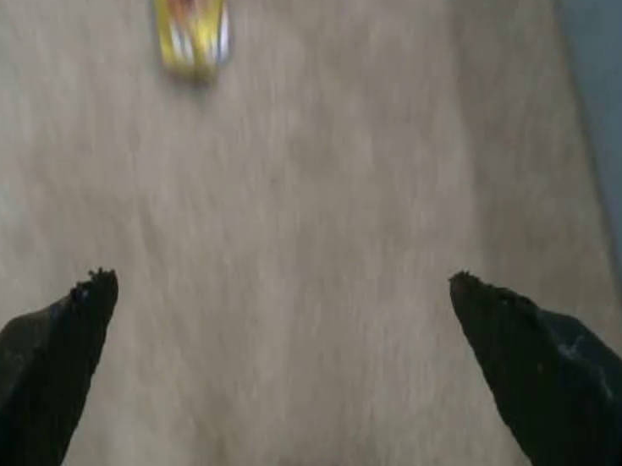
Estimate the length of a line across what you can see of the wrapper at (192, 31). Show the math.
Physical size ≈ 7.2 cm
Opposite edges: (155, 31), (229, 31)
Size in pixels = 229 - 155 = 74 px
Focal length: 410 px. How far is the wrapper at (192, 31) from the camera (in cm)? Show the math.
Distance from the camera = focal length · physical size / size in pixels = 410 · 7.2 / 74 = 39.9 cm
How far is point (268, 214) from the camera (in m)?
0.354
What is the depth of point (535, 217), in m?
0.369
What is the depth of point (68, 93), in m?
0.375
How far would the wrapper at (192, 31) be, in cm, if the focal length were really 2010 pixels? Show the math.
Distance from the camera = focal length · physical size / size in pixels = 2010 · 7.2 / 74 = 195.6 cm
